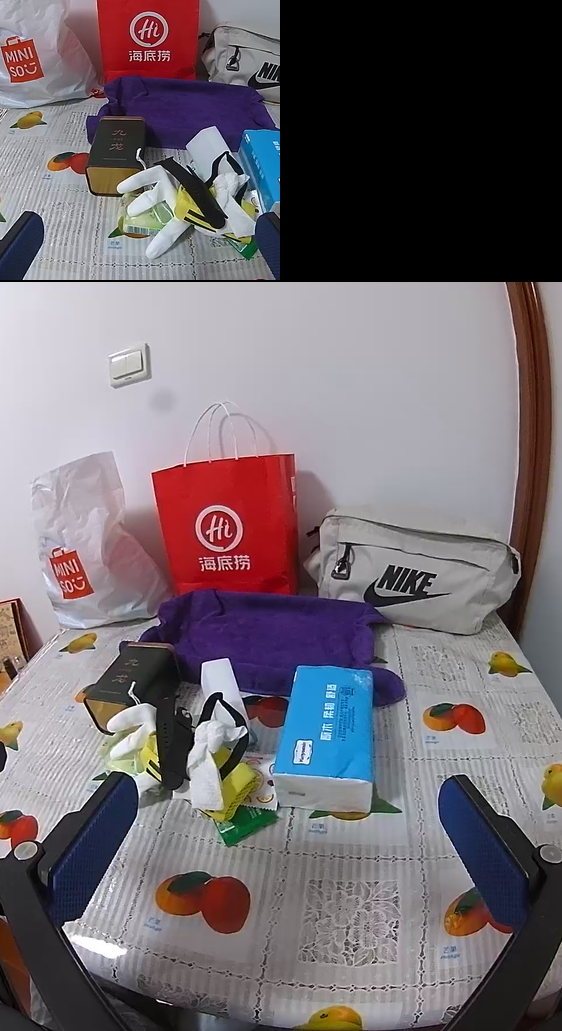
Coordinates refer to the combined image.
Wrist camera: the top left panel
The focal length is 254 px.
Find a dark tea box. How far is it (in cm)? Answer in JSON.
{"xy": [115, 153], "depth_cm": 34.9}
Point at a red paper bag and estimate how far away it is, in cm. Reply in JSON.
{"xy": [148, 28], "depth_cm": 52.6}
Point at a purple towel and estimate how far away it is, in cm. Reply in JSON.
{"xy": [187, 106], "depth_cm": 55.8}
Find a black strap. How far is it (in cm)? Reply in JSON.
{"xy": [195, 193], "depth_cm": 29.4}
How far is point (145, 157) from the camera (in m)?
0.435
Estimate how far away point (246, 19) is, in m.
0.645
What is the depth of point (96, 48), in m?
0.660
